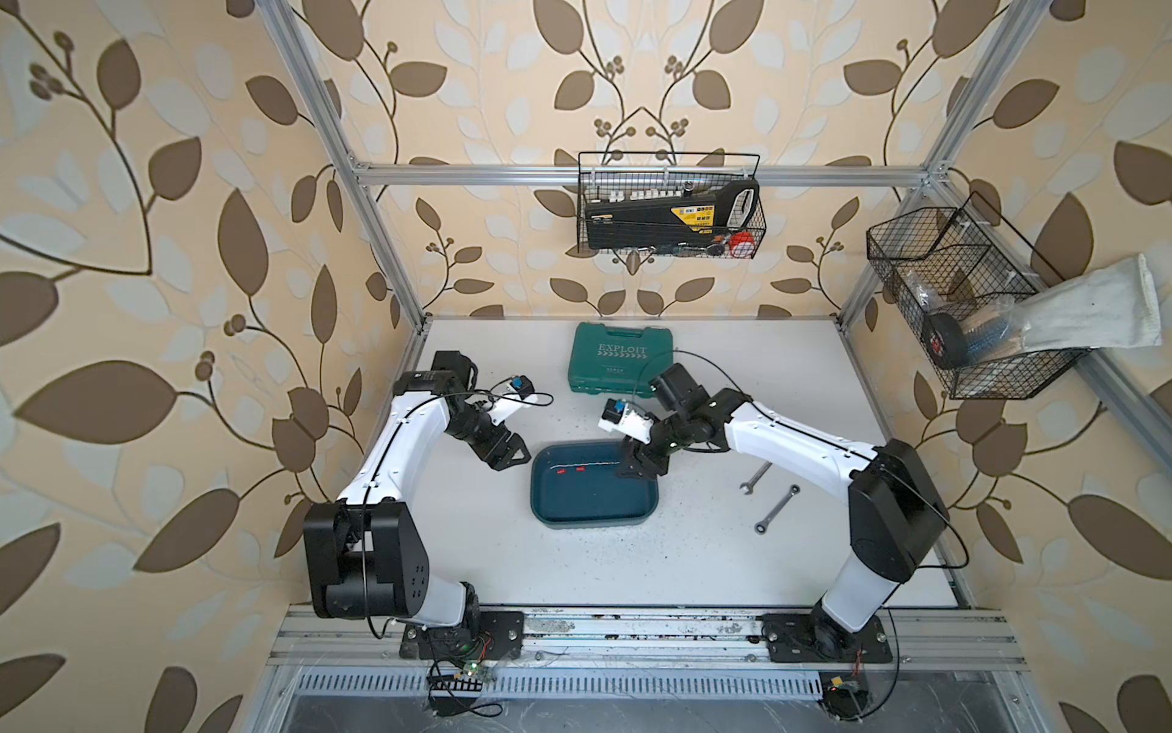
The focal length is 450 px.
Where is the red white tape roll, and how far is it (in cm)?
(742, 243), 87.5 cm
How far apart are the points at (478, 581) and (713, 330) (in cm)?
81.4
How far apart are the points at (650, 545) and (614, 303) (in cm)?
63.4
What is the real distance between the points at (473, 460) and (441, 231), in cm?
59.9
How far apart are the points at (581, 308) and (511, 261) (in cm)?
23.4
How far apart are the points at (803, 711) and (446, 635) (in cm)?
56.2
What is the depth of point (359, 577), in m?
0.445
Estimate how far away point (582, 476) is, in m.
0.937
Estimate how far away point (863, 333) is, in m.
1.202
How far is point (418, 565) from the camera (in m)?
0.468
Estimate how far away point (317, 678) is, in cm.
72.1
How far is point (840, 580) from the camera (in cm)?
59.6
